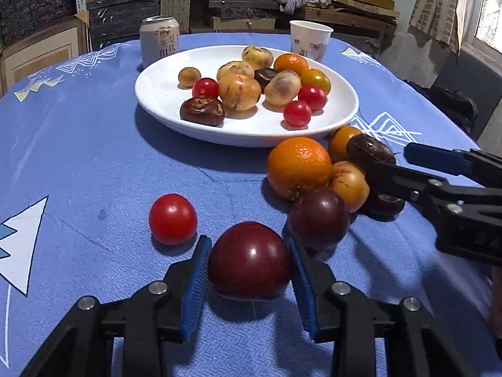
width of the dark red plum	3.7 centimeters
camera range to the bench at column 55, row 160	19.1 centimeters
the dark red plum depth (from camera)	9.6 centimeters
